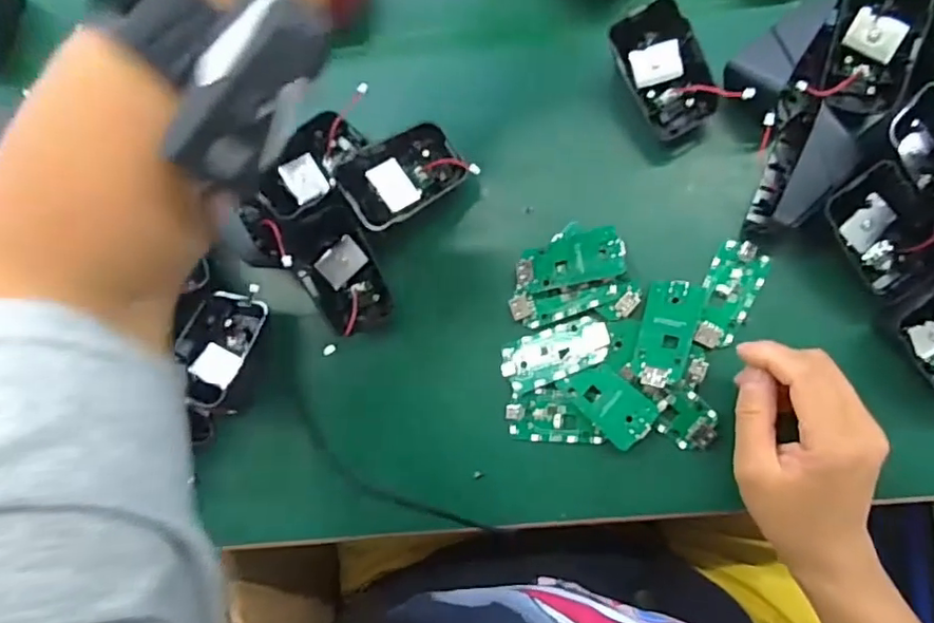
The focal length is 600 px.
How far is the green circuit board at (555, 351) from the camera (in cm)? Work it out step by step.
Endpoints: (501, 374), (610, 332)
Physical span ≈ 6.9 cm
Apparent span = √((610 - 501)² + (374 - 332)²) = 117 px
Depth = focal length × physical span / apparent span = 600 × 6.9 / 117 = 35.4 cm
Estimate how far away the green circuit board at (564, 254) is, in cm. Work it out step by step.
Endpoints: (516, 267), (626, 245)
Physical span ≈ 6.6 cm
Apparent span = √((626 - 516)² + (267 - 245)²) = 112 px
Depth = focal length × physical span / apparent span = 600 × 6.6 / 112 = 35.4 cm
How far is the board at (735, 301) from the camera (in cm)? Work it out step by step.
Endpoints: (752, 243), (699, 346)
Physical span ≈ 6.8 cm
Apparent span = √((752 - 699)² + (346 - 243)²) = 116 px
Depth = focal length × physical span / apparent span = 600 × 6.8 / 116 = 35.2 cm
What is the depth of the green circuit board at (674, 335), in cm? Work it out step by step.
Endpoints: (681, 280), (653, 389)
Physical span ≈ 6.4 cm
Apparent span = √((681 - 653)² + (389 - 280)²) = 113 px
Depth = focal length × physical span / apparent span = 600 × 6.4 / 113 = 34.0 cm
